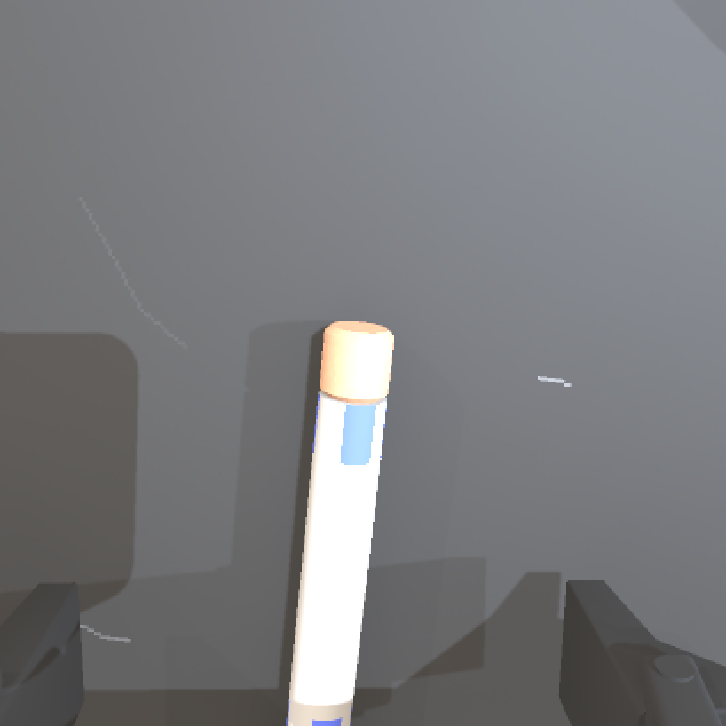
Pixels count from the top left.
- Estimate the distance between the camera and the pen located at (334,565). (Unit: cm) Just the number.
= 12.4
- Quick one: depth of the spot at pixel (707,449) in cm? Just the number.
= 13.3
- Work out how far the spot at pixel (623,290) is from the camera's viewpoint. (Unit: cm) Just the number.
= 12.6
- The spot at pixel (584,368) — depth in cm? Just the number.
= 12.9
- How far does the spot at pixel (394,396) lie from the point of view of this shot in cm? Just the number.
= 12.9
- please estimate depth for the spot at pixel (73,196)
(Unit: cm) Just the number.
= 12.0
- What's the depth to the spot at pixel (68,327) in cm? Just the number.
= 12.4
